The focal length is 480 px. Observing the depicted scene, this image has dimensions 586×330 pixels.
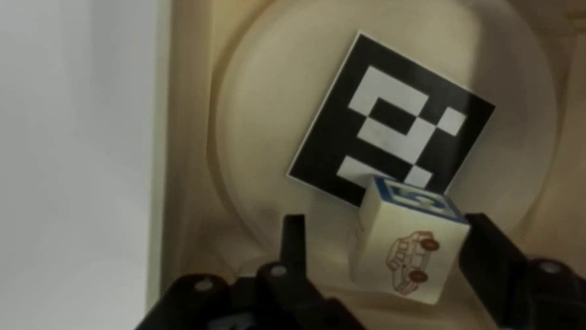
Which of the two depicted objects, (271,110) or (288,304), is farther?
(271,110)

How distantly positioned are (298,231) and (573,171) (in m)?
0.095

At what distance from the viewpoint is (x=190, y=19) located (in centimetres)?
12.1

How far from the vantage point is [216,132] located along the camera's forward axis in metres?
0.163

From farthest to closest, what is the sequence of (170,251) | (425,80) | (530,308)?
(425,80) > (170,251) > (530,308)

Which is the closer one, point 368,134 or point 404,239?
point 404,239

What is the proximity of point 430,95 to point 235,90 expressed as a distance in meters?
0.064

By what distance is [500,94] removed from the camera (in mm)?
158

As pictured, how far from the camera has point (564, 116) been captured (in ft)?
0.533

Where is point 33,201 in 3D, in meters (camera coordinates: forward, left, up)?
(0.176, 0.095, -0.013)

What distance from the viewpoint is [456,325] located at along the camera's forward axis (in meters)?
0.171

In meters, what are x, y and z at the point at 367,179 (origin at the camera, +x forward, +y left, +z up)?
(0.165, -0.026, -0.005)

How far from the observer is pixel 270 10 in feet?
0.492

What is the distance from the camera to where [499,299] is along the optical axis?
0.442 feet

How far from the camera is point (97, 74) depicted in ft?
0.537

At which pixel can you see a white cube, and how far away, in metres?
(412, 251), 0.139 metres

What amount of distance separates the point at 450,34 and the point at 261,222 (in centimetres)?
9.0

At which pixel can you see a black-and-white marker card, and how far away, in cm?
(389, 124), 15.9 cm

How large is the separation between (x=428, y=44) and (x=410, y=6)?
1.3cm
